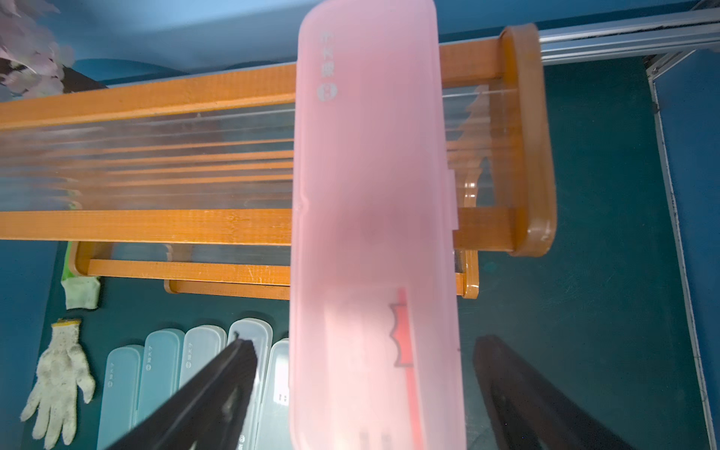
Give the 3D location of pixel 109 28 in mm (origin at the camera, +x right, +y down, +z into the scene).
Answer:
(-363, -259, 367)

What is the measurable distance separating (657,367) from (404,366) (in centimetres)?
45.4

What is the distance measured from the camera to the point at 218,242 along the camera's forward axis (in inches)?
5.77

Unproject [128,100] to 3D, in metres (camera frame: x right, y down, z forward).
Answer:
(-0.158, -0.076, 0.173)

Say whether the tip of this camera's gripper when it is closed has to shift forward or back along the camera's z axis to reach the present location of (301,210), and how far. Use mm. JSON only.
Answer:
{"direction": "forward", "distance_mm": 25}

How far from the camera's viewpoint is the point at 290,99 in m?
0.15

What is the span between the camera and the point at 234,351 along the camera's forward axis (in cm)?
8.4

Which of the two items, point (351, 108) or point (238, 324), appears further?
point (238, 324)

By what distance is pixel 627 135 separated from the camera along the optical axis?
1.215 ft

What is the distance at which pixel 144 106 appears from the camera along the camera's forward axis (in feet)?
0.56

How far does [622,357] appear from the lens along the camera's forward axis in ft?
1.11

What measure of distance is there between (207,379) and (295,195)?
7.4 centimetres

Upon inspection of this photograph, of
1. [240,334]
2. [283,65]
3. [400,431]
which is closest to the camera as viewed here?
[400,431]

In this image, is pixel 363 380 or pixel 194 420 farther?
pixel 363 380

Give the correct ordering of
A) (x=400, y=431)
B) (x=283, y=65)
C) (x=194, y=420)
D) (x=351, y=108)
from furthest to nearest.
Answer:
(x=283, y=65)
(x=351, y=108)
(x=400, y=431)
(x=194, y=420)

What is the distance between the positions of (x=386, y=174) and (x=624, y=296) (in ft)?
1.44

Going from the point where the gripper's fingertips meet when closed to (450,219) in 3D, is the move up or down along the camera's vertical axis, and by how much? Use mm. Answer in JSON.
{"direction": "up", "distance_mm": 51}

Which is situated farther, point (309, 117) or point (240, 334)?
point (240, 334)

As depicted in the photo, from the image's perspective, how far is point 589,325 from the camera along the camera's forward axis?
349mm

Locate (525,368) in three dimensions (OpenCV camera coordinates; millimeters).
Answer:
(52, 44, 79)

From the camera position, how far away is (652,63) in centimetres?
37.0

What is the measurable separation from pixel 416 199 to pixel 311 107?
67mm

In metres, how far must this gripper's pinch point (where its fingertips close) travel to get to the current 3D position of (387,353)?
0.01

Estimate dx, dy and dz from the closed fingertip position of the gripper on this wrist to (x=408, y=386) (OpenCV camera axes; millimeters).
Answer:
(15, 11, 6)

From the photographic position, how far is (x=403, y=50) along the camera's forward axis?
0.389 feet

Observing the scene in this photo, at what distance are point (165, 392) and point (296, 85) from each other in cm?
56.4

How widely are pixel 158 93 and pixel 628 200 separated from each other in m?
0.56
